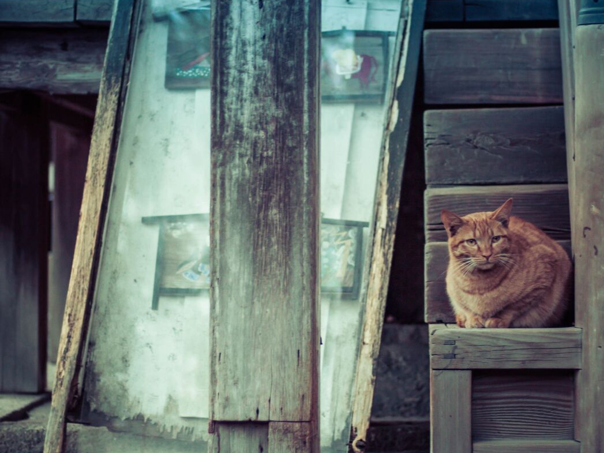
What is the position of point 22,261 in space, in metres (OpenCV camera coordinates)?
(-1.93, 0.24, 5.86)

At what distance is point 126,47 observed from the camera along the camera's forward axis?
418 centimetres

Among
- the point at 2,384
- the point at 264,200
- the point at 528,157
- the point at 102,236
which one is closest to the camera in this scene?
the point at 264,200

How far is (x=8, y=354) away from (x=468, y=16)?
3.80 m

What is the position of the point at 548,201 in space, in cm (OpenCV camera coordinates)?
(101, -10, 339)

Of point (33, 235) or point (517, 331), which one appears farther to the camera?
point (33, 235)

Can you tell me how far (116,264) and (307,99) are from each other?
68.6 inches

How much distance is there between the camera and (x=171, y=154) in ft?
13.9

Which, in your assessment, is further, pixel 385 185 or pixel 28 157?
pixel 28 157

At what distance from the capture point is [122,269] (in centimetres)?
418

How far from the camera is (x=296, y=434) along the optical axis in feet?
9.16

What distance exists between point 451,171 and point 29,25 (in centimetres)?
250

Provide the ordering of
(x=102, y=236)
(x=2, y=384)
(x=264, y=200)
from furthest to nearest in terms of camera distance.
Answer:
(x=2, y=384), (x=102, y=236), (x=264, y=200)

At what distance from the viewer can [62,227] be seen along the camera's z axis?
6.95m

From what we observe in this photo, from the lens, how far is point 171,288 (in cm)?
417

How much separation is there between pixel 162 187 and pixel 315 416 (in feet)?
5.85

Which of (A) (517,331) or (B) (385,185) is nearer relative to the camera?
(A) (517,331)

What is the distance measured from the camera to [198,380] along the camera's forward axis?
4.06 meters

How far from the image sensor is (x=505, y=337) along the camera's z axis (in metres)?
3.00

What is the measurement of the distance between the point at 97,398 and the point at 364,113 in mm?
1921

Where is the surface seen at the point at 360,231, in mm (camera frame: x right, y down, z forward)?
(286, 23, 4074)

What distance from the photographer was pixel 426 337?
16.7ft

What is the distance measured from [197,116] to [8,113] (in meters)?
2.14
